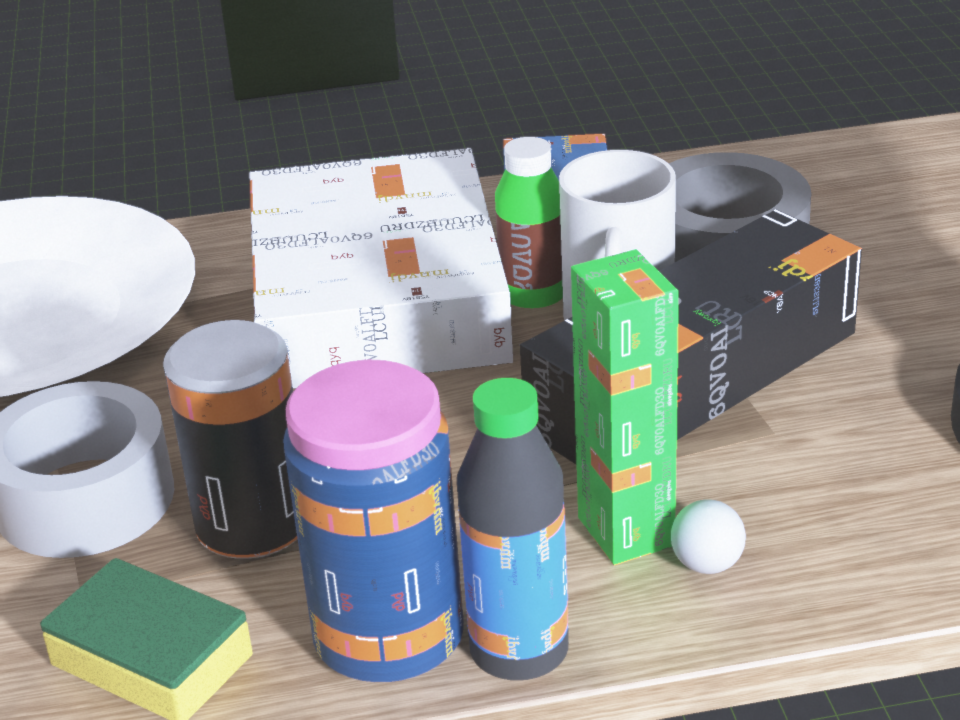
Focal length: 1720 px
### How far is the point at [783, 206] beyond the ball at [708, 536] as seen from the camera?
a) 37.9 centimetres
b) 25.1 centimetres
b

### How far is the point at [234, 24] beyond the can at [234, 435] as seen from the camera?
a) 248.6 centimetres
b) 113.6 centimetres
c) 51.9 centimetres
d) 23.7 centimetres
a

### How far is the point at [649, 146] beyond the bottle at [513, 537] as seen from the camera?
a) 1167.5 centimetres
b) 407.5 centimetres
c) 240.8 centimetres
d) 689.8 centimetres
c

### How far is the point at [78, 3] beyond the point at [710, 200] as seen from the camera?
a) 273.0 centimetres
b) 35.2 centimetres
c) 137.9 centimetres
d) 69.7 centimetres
a

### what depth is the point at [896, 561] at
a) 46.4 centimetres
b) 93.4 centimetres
b

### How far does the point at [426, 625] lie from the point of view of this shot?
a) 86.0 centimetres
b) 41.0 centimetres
a

